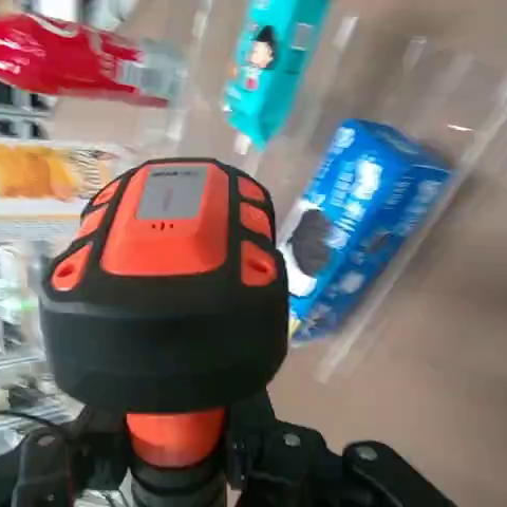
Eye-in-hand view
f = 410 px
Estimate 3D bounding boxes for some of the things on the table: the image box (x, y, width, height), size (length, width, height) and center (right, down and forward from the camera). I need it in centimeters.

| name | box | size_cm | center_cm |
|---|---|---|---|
| blue cookie package | [279, 119, 172, 223] | [16.5, 6.7, 8.7] | [8.1, -1.3, 33.3] |

